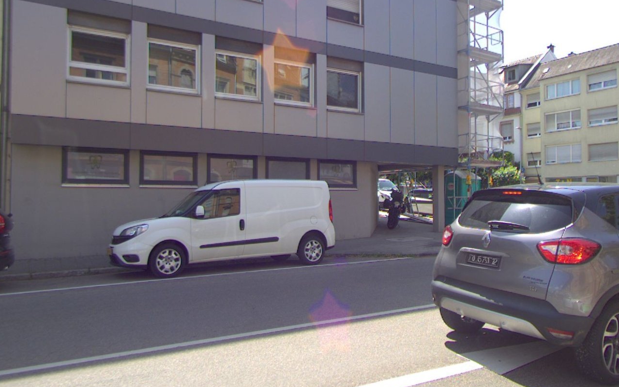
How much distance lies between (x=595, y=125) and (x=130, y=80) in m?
41.0

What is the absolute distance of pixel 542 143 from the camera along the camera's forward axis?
44741 mm

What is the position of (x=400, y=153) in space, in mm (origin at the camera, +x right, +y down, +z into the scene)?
(3053, -1279, 15864)

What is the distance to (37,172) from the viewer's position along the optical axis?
11.2m

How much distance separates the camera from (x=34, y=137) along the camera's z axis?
425 inches

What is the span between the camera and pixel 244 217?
9.70 meters

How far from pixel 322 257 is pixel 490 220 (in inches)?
292

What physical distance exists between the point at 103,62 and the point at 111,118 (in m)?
1.36

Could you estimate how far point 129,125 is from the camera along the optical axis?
1174cm

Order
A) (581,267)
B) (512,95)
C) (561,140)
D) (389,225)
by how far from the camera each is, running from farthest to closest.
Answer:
(512,95)
(561,140)
(389,225)
(581,267)

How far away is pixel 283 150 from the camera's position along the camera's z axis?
13.8 meters

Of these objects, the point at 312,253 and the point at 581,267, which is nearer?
the point at 581,267

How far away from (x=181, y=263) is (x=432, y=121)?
10683 millimetres

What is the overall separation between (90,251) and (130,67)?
174 inches

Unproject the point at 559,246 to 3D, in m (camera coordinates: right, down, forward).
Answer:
(1.99, 0.40, 3.74)

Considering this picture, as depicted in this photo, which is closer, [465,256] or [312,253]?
[465,256]

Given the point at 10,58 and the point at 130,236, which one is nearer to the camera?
the point at 130,236

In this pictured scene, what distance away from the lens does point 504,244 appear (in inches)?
156

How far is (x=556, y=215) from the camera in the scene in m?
3.87

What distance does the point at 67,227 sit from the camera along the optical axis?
37.8 feet

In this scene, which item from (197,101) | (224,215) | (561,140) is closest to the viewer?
(224,215)

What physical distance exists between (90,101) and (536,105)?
46708mm

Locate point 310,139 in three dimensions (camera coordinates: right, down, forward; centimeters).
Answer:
(4, -156, 1422)
